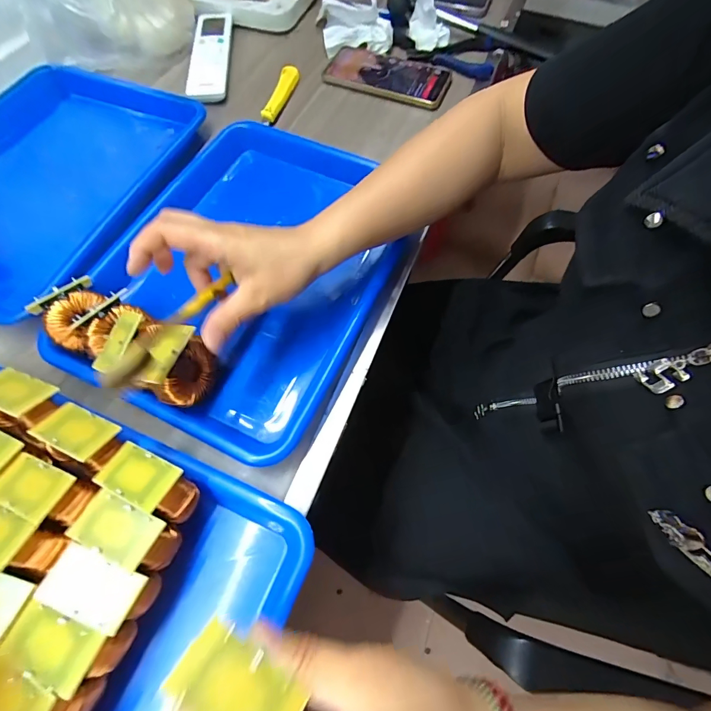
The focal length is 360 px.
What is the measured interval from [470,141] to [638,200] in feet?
0.462

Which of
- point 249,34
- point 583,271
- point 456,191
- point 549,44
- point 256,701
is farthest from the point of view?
point 549,44

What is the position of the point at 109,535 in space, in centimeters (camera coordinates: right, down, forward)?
(-14.8, 10.9, 22.0)

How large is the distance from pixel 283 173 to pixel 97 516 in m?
0.383

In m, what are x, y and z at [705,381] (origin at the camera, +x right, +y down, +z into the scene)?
(0.176, 0.013, 0.183)

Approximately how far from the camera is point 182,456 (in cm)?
27.1

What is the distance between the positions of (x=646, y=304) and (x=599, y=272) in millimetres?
30

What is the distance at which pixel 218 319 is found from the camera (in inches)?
9.80

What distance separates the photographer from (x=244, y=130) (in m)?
0.417

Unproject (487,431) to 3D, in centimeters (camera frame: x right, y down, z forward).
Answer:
(15.3, 8.8, 42.2)

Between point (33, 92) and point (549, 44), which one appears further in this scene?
point (549, 44)

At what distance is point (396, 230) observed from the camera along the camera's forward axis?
1.006ft

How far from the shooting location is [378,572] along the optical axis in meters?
0.473

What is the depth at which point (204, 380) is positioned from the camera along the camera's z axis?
0.989ft

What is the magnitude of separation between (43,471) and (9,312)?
188 mm

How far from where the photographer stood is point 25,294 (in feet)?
1.271

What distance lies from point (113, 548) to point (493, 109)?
0.408m

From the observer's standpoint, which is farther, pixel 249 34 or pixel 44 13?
pixel 249 34

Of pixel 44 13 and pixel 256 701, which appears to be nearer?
pixel 256 701

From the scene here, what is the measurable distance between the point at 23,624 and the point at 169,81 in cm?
62.2

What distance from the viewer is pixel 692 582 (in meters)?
0.180

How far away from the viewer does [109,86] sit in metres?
0.453

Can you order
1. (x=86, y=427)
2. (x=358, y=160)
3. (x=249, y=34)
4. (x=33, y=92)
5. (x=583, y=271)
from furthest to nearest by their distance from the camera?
1. (x=249, y=34)
2. (x=33, y=92)
3. (x=358, y=160)
4. (x=86, y=427)
5. (x=583, y=271)
